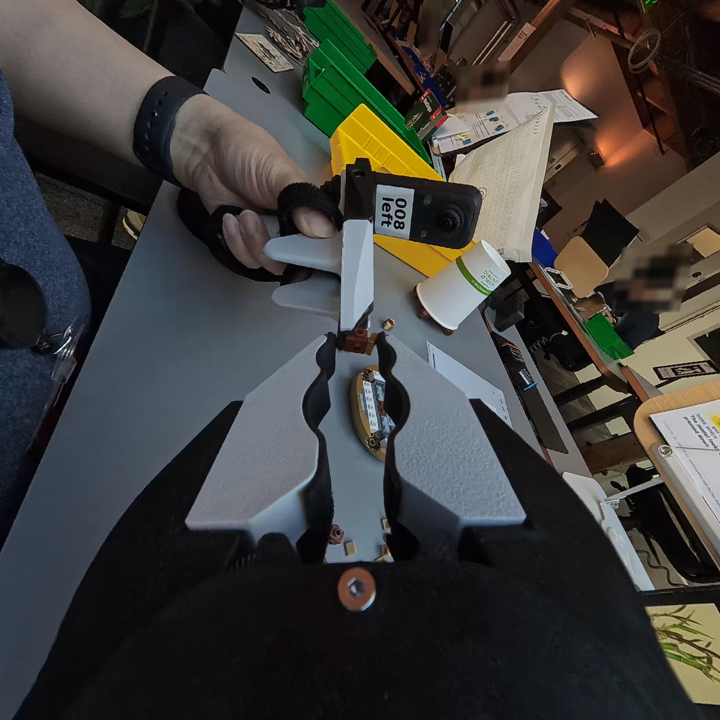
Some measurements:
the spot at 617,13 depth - 4.48 meters
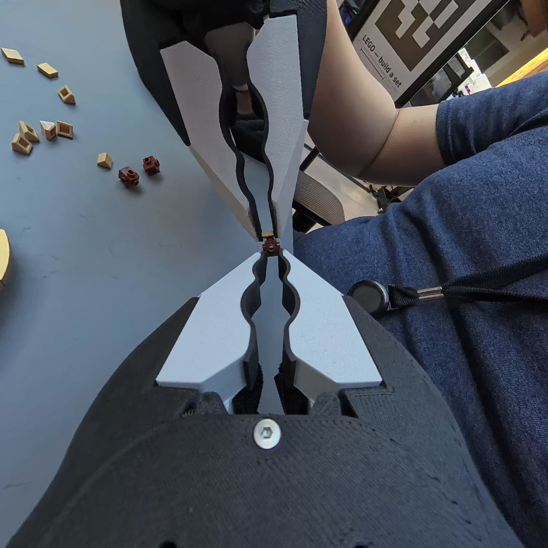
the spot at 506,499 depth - 0.13 meters
